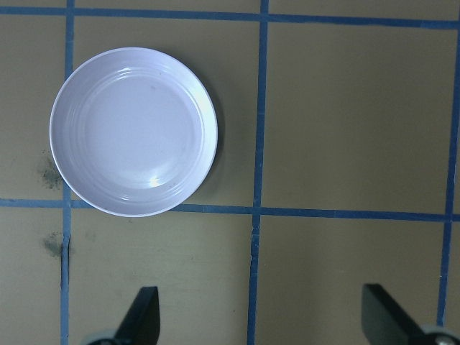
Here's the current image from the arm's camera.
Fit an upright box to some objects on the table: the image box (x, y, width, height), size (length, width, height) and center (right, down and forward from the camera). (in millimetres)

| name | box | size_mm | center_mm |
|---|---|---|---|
| white plate | [50, 47, 167, 169] | [190, 190, 23] | [-115, -47, 401] |

